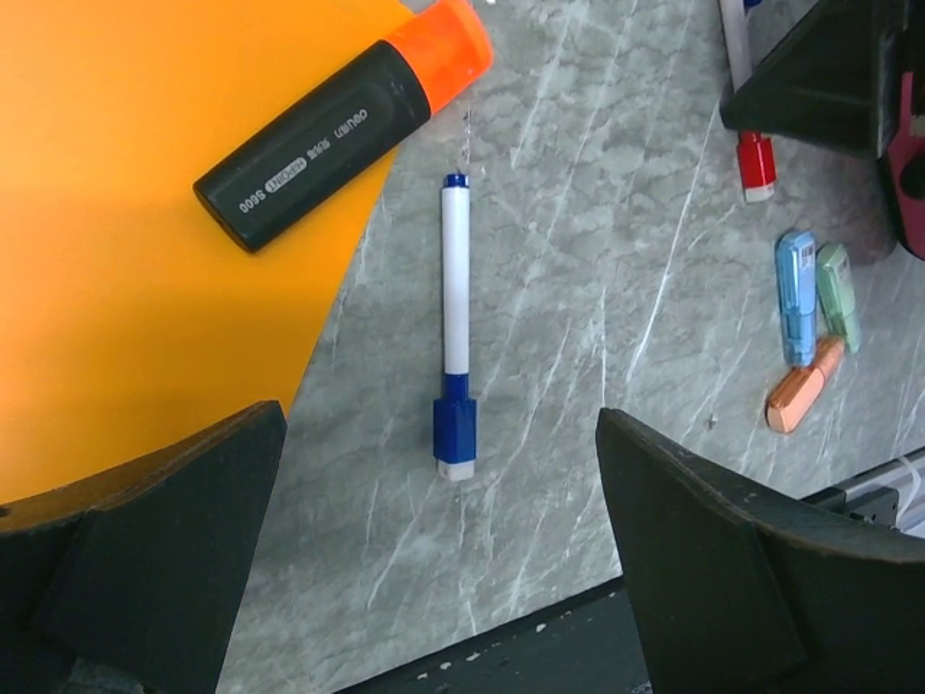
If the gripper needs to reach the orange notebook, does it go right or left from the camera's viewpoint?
Left
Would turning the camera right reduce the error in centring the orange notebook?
No
